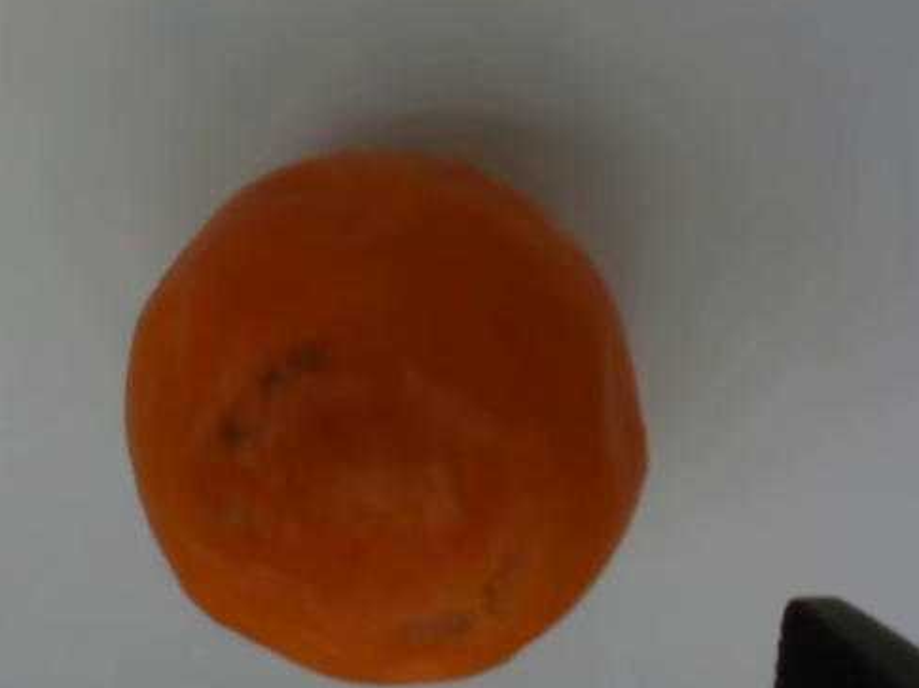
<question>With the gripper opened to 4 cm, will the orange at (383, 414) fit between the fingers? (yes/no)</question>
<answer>no</answer>
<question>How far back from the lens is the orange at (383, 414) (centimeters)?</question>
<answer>The orange at (383, 414) sits about 13.6 cm away.</answer>
